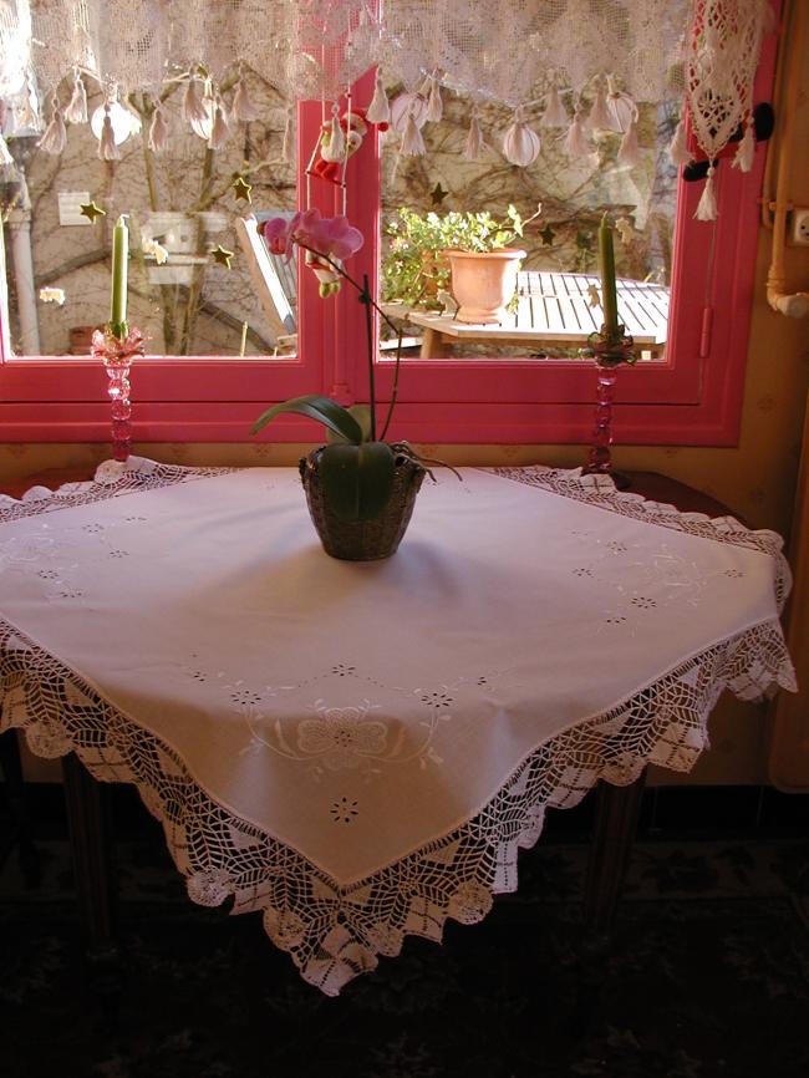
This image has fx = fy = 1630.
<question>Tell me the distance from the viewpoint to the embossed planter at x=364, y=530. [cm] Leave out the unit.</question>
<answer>229.1</answer>
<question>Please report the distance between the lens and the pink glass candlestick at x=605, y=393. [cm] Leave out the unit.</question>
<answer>270.7</answer>
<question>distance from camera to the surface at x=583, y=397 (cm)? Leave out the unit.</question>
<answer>285.3</answer>
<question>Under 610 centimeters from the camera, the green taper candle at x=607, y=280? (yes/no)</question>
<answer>yes</answer>
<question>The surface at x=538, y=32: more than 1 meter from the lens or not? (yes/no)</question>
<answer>yes</answer>
